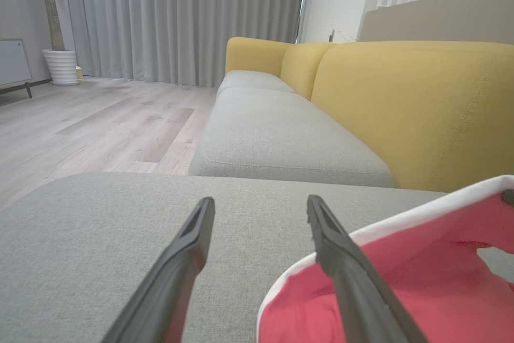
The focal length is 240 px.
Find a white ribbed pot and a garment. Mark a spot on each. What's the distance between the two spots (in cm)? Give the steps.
White ribbed pot: at (59, 58), depth ≈ 247.9 cm
Garment: at (456, 225), depth ≈ 19.0 cm
Offset across the image ≈ 275.3 cm
Depth offset = 247.9 - 19.0 = 228.9 cm
Distance = √(offset across the image² + depth offset²) = √(275.3² + 228.9²) = 358.0 cm
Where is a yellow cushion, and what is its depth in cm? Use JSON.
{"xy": [449, 104], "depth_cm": 54.8}
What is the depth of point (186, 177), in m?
0.439
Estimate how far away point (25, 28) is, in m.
2.216
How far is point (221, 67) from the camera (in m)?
3.416
